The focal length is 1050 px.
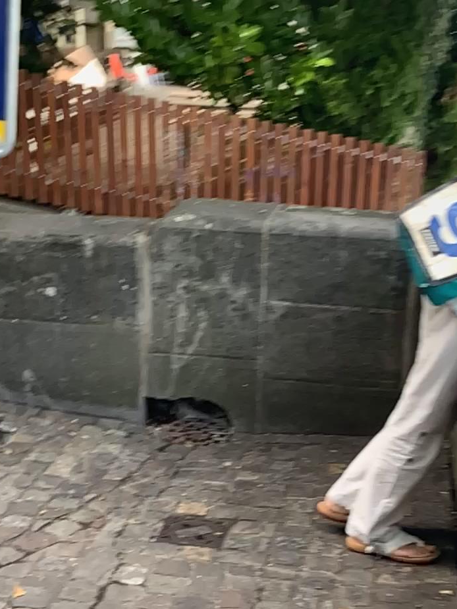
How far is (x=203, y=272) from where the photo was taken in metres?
4.01

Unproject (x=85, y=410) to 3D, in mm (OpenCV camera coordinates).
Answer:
(-573, 424, 4192)

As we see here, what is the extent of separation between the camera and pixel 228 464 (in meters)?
3.74

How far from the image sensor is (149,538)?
313 cm

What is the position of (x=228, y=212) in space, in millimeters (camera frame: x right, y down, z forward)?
(0, -344, 4022)

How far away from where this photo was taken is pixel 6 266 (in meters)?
4.10

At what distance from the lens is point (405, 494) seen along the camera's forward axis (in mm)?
3078

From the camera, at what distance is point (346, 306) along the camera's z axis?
3939mm

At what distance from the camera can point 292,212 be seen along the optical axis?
3998 mm

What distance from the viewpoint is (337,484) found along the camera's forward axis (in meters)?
3.21

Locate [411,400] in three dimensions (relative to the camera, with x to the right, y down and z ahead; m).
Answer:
(0.50, 0.26, 2.89)

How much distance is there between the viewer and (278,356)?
4.03 m
